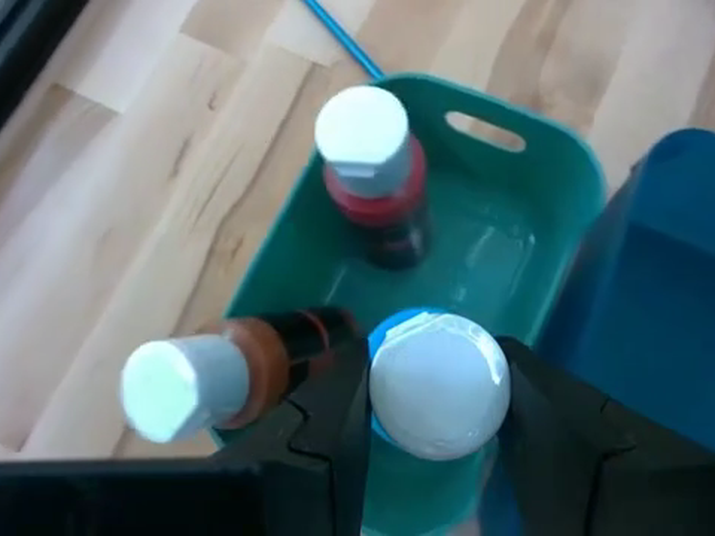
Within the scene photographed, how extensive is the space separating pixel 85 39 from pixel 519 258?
0.835 ft

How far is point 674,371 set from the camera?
21.1 centimetres

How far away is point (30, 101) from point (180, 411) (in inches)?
8.80

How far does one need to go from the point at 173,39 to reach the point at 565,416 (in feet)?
0.901

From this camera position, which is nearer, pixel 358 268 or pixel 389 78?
pixel 389 78

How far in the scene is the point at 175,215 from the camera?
0.800 feet

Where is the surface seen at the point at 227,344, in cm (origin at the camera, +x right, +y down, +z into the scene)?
(-3.7, 2.2, 13.9)

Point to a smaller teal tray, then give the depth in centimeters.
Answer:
(563,194), 19.4 centimeters

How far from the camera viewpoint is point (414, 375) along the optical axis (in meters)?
0.088

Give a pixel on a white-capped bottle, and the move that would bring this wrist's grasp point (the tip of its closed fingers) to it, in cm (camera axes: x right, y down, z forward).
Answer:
(434,378), offset (-0.3, 0.0, -2.0)

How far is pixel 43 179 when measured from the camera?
0.827 ft

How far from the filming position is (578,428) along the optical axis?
2.52 inches

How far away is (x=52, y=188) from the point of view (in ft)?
0.823

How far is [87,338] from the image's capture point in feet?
0.769

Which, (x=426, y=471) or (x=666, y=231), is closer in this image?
(x=426, y=471)

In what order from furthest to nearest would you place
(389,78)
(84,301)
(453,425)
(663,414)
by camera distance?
(84,301)
(663,414)
(389,78)
(453,425)

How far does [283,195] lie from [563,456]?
197 millimetres

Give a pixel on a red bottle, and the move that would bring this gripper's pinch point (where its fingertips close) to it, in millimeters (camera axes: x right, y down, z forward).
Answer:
[373,170], offset (-13, -48, 28)

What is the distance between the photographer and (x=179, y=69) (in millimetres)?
260

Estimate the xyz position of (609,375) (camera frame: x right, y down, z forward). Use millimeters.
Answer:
(116, 50, 212)
